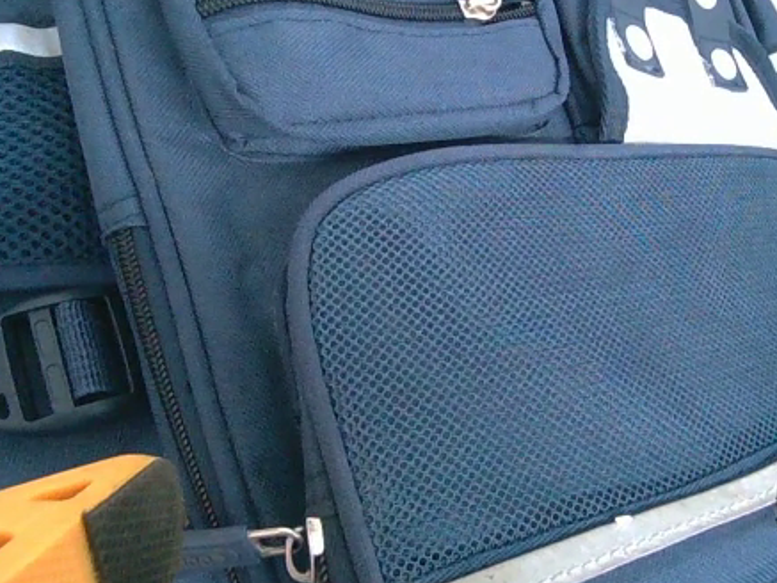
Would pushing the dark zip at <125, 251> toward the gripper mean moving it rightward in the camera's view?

yes

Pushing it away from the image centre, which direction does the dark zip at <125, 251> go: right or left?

left

